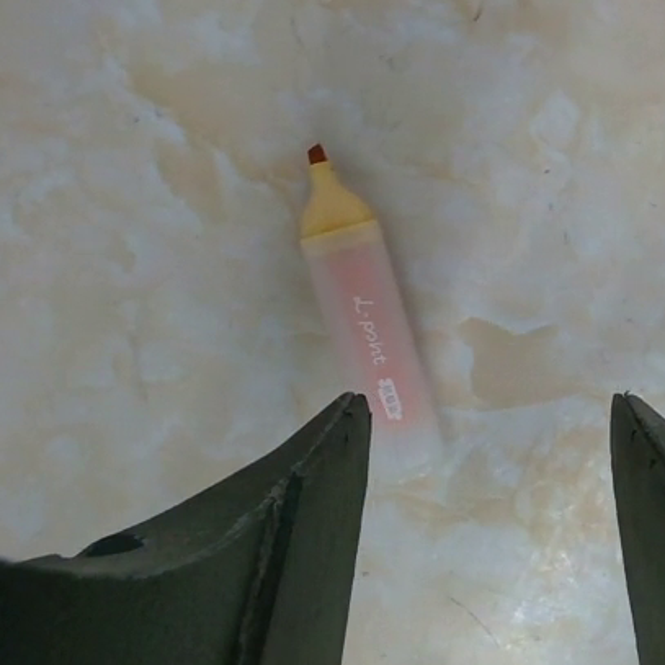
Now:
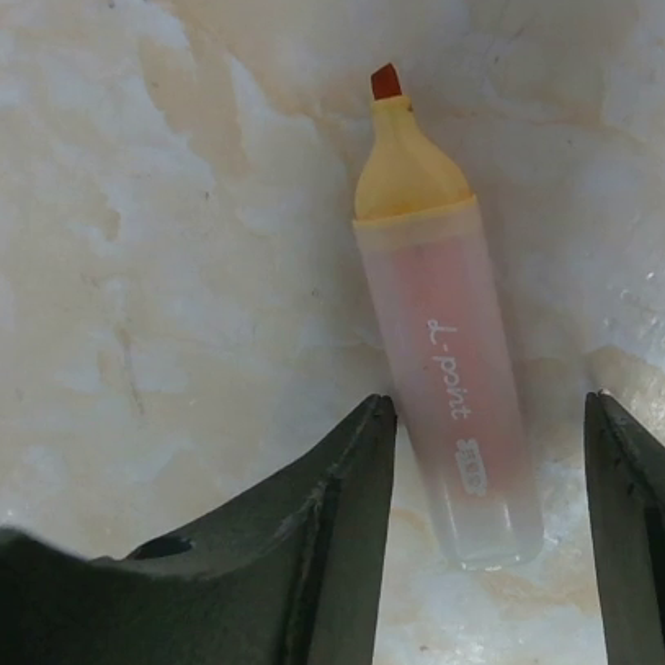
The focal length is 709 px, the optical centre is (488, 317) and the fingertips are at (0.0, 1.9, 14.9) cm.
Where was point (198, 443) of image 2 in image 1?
[187, 420]
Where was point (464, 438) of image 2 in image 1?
[383, 378]
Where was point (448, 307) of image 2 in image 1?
[366, 288]
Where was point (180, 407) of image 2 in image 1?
[174, 392]
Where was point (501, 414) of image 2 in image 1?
[408, 362]
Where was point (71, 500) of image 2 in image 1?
[83, 480]
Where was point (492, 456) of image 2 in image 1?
[404, 392]
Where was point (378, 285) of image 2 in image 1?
[318, 278]
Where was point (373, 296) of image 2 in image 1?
[315, 286]
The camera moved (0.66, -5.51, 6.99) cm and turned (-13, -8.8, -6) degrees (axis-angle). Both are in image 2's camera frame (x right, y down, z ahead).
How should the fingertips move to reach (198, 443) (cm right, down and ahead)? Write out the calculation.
Same point in image 1: (187, 420)
Lens distortion: small
Without the rotation = (187, 420) rotated by (13, 8.8, 6) degrees = (309, 232)
Shift in y = 232 - 443 = -211 px
Pixels from centre = 232 - 317 = -85 px
Depth = (focal length × move down - pixels from centre × move ahead) / shift = (709 × (-5.51) - (-85) × 6.99) / (-211) = (-3906.59 - (-594.15)) / (-211) = -3312.44 / (-211) = 15.7 cm
Right of the camera = (x - centre x) × depth / focal length = (198 - 488) × 15.7 / 709 = -6.4 cm
Down from the camera = (y - centre y) × depth / focal length = (443 - 317) × 15.7 / 709 = 2.8 cm
Offset = (right, down, depth) - fingertips = (-6.4, 2.8, 15.7) - (0.0, 1.9, 14.9) = (-6.4, 0.9, 0.8) cm
Between the fingers? no
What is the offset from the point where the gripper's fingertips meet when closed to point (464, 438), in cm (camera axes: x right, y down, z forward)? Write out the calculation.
Same point in image 1: (383, 378)
Lens distortion: small
Without the rotation = (383, 378) rotated by (13, 8.8, 6) degrees = (495, 211)
Shift in y = 211 - 438 = -227 px
Pixels from centre = 211 - 317 = -106 px
Depth = (focal length × move down - pixels from centre × move ahead) / shift = (709 × (-5.51) - (-106) × 6.99) / (-227) = (-3906.59 - (-740.94)) / (-227) = -3165.65 / (-227) = 13.9 cm
Right of the camera = (x - centre x) × depth / focal length = (464 - 488) × 13.9 / 709 = -0.5 cm
Down from the camera = (y - centre y) × depth / focal length = (438 - 317) × 13.9 / 709 = 2.4 cm
Offset = (right, down, depth) - fingertips = (-0.5, 2.4, 13.9) - (0.0, 1.9, 14.9) = (-0.5, 0.5, -1.0) cm
Between the fingers? yes
